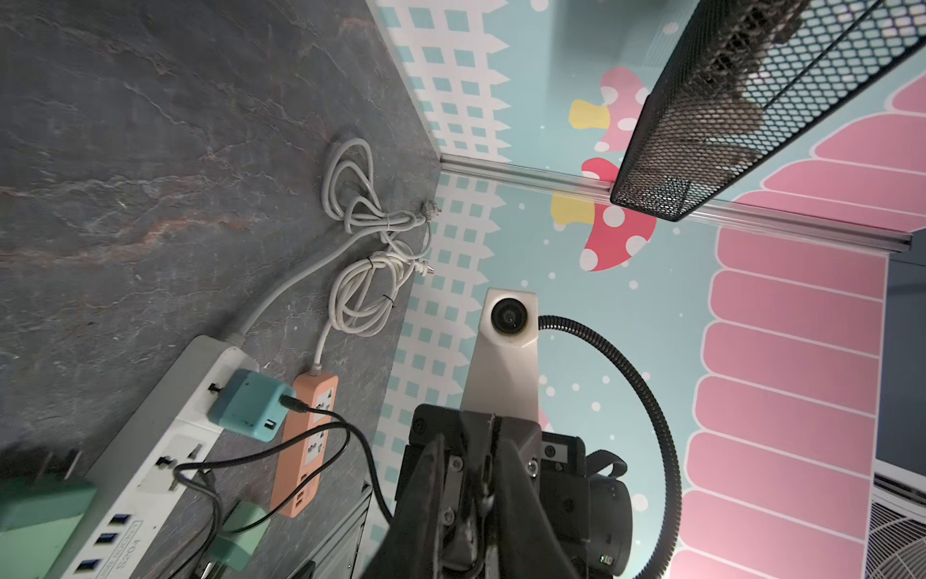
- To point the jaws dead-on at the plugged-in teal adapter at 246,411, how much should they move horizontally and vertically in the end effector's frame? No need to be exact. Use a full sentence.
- In the tool frame, pointing the fingers straight at the plugged-in teal adapter at 246,411 calls for a shift of 17 cm to the left and 10 cm down.
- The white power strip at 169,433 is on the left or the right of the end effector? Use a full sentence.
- The lateral correction needed for the white power strip at 169,433 is to the left.
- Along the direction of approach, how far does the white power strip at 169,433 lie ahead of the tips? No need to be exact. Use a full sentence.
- Along where the gripper points, the separation between its tips and the white power strip at 169,433 is 9 cm.
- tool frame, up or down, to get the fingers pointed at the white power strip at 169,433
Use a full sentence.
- To aim directly at the white power strip at 169,433, the end effector must shift, in its own frame, down.
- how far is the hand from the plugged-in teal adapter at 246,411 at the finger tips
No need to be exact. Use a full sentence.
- Measured from the fingertips, the plugged-in teal adapter at 246,411 is 23 cm away.
